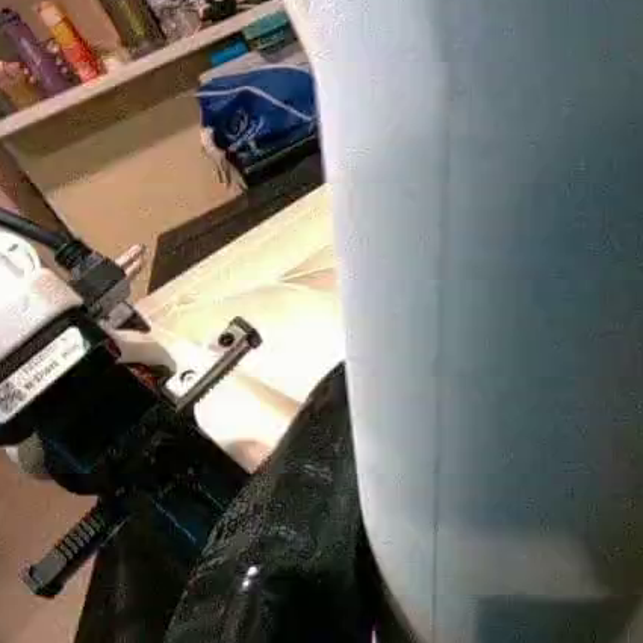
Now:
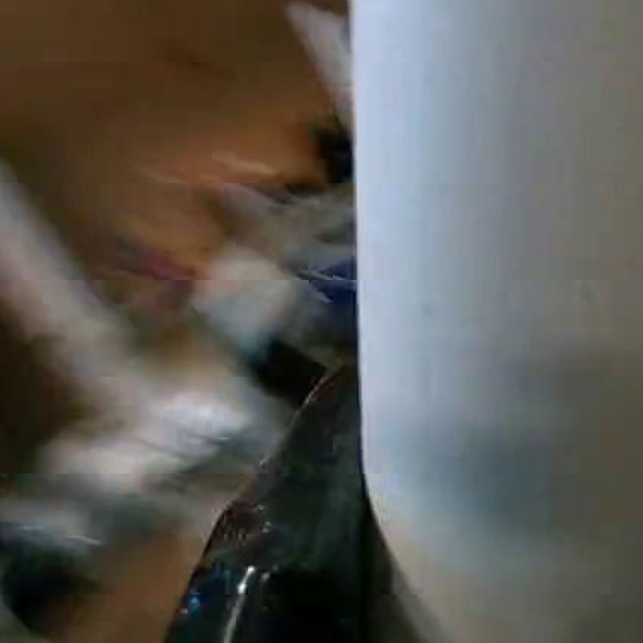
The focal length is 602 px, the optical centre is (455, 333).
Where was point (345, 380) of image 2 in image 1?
on the gripper
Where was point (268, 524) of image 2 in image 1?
on the gripper
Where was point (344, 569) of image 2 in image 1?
on the gripper
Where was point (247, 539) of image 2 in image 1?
on the gripper
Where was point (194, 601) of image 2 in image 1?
on the gripper
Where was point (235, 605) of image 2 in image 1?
on the gripper
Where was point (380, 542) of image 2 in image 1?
on the gripper
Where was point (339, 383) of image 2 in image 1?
on the gripper
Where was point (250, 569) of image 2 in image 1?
on the gripper
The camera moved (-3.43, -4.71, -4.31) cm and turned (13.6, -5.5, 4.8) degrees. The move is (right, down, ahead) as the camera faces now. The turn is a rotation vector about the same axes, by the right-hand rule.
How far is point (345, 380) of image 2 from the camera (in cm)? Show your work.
In image 1: it moves with the camera, so can't triangulate
Depth ≈ 8.9 cm
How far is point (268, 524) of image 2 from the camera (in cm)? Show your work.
In image 1: it moves with the camera, so can't triangulate
Depth ≈ 6.4 cm
